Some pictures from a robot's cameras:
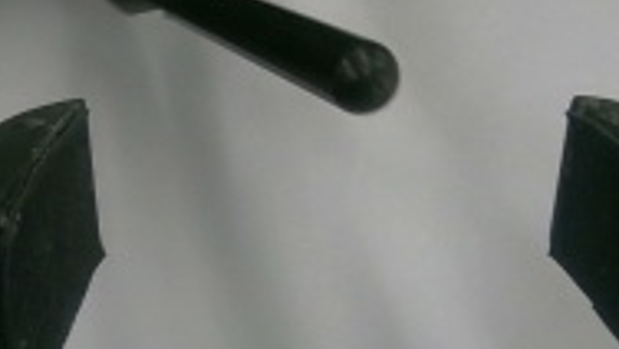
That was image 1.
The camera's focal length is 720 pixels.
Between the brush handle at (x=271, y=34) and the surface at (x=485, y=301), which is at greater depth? The surface at (x=485, y=301), by depth.
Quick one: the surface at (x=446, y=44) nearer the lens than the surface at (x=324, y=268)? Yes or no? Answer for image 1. no
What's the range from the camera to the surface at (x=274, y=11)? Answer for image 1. It's roughly 13.3 centimetres from the lens.
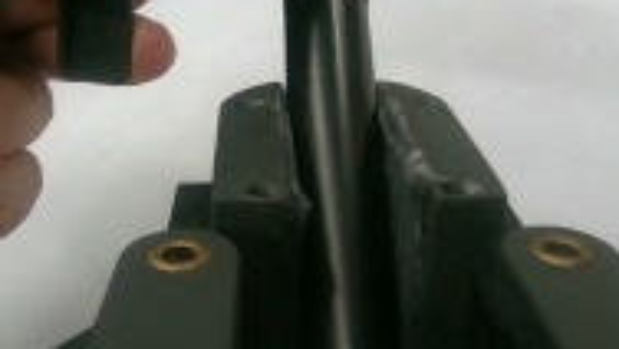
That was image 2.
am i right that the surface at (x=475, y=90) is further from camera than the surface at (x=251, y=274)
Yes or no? yes
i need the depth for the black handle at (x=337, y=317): I'd say 8.1 centimetres.
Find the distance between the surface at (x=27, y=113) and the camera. Approximately 16.7 centimetres.
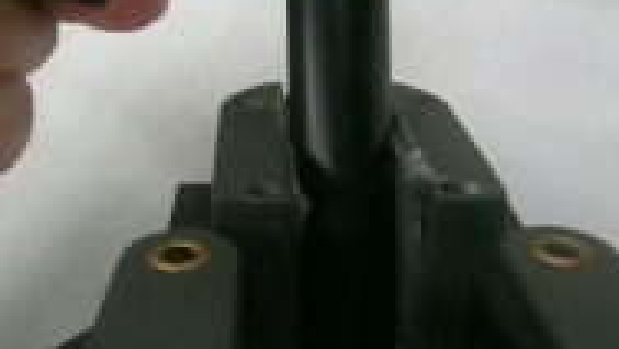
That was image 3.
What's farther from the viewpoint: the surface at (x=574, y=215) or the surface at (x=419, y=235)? Probably the surface at (x=574, y=215).
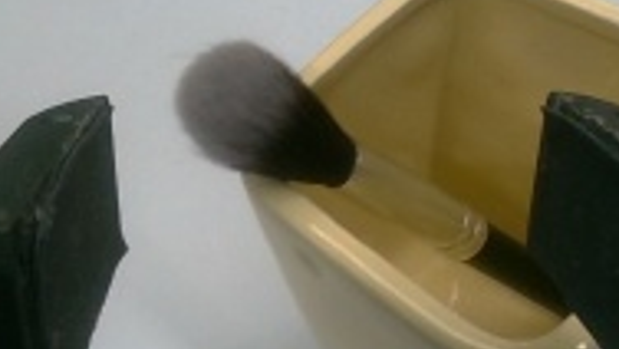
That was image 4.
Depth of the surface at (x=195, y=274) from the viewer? 26.8 centimetres.
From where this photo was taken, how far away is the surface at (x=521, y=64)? It's roughly 18.2 centimetres from the lens.
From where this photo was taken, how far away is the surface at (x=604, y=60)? About 16.2 centimetres from the camera.
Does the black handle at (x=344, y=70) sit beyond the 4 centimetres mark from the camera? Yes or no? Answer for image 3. yes
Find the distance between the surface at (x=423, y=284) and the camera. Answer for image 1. The surface at (x=423, y=284) sits about 21.0 centimetres away.
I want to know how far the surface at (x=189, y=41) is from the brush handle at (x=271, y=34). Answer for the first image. Estimated: 17.5 centimetres.
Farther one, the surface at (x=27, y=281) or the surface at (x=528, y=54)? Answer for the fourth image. Probably the surface at (x=528, y=54).
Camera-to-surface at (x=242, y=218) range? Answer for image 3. About 7.8 centimetres.
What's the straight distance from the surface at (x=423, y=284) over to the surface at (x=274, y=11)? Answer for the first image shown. roughly 10.7 centimetres
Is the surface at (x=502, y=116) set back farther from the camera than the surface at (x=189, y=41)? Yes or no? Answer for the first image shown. no
